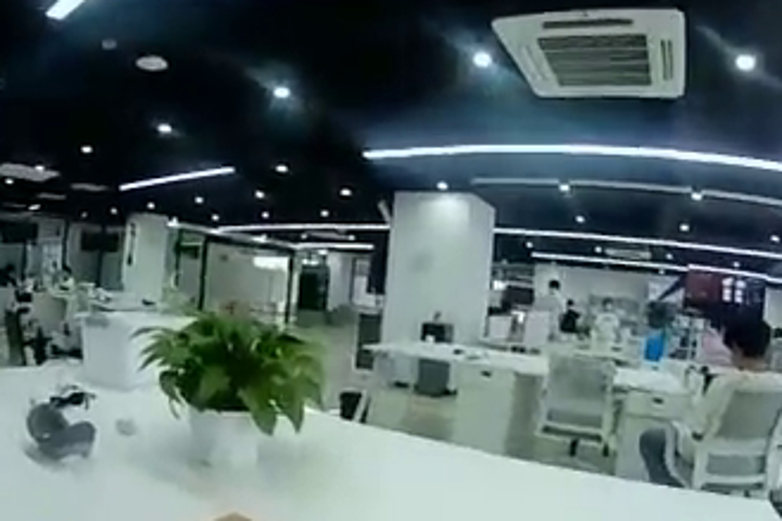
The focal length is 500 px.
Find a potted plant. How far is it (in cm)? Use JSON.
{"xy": [246, 377], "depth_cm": 93.2}
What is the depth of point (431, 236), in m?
5.905
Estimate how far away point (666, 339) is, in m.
4.907
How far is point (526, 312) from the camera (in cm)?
574.5
